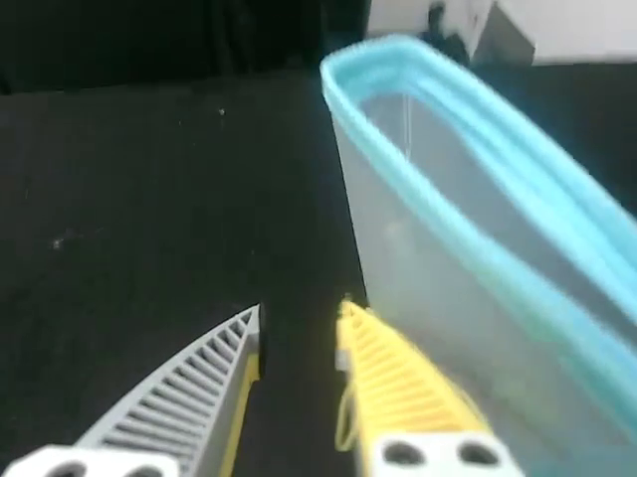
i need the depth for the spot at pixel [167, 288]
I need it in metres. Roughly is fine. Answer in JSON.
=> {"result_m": 0.34}
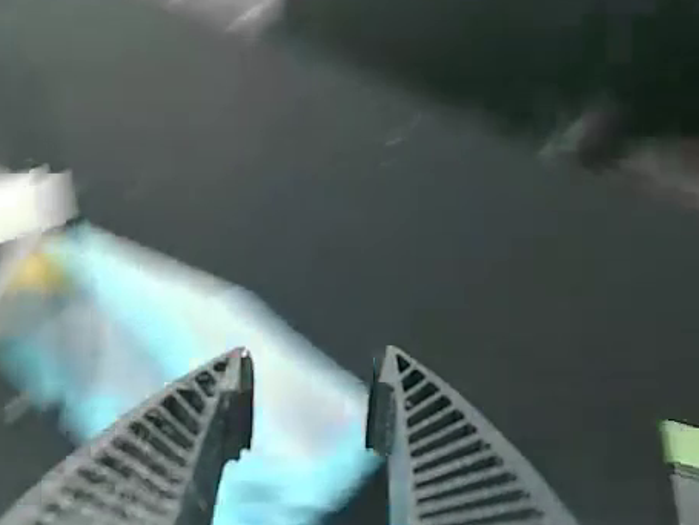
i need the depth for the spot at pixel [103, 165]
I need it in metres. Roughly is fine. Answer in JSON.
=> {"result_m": 0.50}
